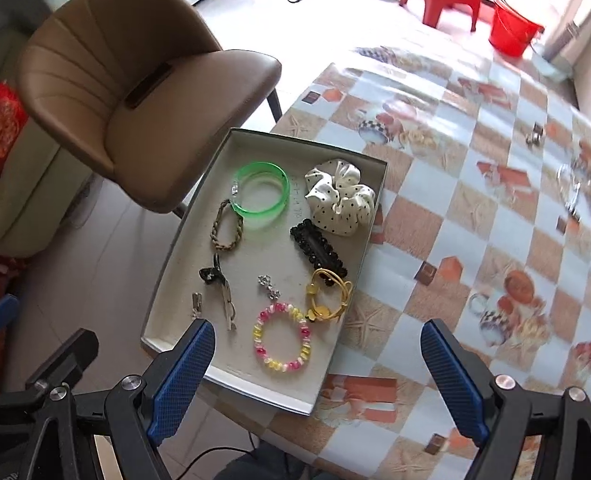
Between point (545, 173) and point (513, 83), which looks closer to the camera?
point (545, 173)

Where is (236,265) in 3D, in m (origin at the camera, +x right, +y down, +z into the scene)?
(-0.069, 0.030, 0.331)

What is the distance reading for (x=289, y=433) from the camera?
0.266 meters

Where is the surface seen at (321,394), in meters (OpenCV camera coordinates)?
(0.026, 0.167, 0.280)

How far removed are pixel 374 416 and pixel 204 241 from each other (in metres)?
0.284

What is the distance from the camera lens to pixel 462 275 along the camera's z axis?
0.297 meters

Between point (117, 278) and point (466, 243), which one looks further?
point (117, 278)

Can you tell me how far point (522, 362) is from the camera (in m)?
0.249

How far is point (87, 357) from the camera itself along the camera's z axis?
114 mm

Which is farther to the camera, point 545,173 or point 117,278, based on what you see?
point 117,278

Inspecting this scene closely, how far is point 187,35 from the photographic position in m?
0.621

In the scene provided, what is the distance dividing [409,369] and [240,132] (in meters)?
0.354

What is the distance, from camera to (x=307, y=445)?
25.9 centimetres

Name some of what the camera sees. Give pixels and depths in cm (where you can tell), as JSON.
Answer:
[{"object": "pink-yellow bead bracelet", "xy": [283, 337]}, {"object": "brown braided band", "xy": [226, 226]}, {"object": "shallow grey tray", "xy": [174, 282], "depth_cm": 32.7}, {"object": "black clip", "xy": [319, 249], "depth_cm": 31.9}, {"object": "green bangle", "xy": [262, 194]}, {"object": "small dark clip", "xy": [535, 134], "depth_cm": 33.5}]

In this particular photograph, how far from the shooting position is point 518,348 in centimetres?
25.7

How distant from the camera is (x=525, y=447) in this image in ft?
0.697

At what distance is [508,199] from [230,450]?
100.8cm

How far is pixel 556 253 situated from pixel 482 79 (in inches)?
12.73
